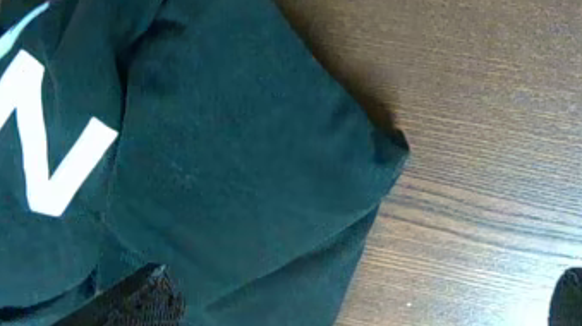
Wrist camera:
Relative to my fingers, the cloth at x=136, y=132 is on my left.
For the fingertips to be even with the cloth at x=136, y=132, the arm must advance 15.5 cm.
